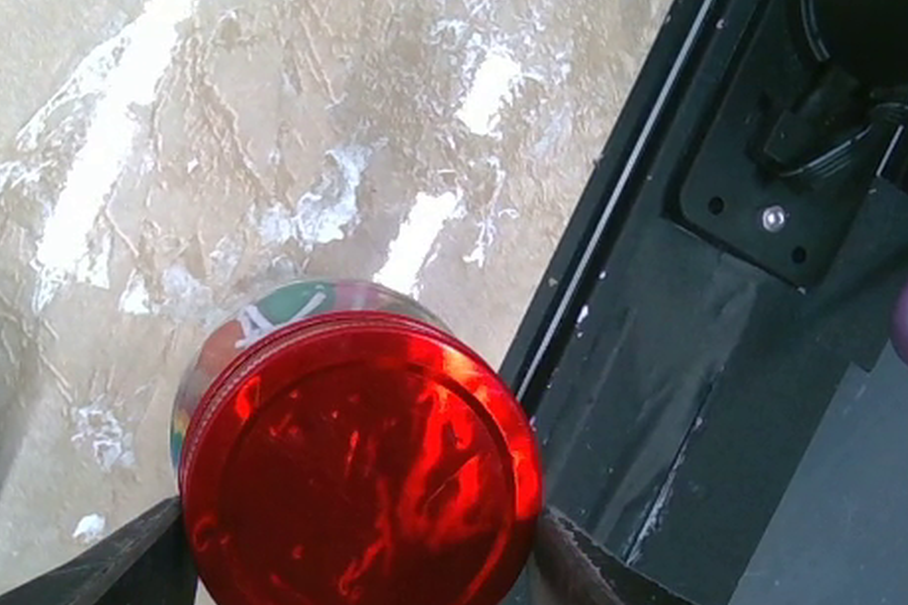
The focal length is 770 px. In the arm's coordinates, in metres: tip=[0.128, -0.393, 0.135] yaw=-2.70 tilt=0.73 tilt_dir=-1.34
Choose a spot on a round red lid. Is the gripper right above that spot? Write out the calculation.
Round red lid: at (363, 473)
Where the gripper would land: (361, 518)
Gap right in the image: about -0.003 m
Gap up in the image: about 0.012 m
Image right, in the arm's axes = (cos(yaw), sin(yaw)) = (cos(-2.70), sin(-2.70)) = (-0.904, -0.427)
Image up, in the arm's axes = (-sin(yaw), cos(yaw)) = (0.427, -0.904)
Move = gap right * image right + gap up * image up = -0.003 * (-0.904, -0.427) + 0.012 * (0.427, -0.904) = (0.008, -0.010) m
Target = tip + move = (0.128, -0.393) + (0.008, -0.010) = (0.136, -0.403) m
Distance to move = sqrt(0.008^2 + (-0.010)^2) = 0.013 m
Lined up (within 0.02 m)? 0.013 < 0.02, so yes
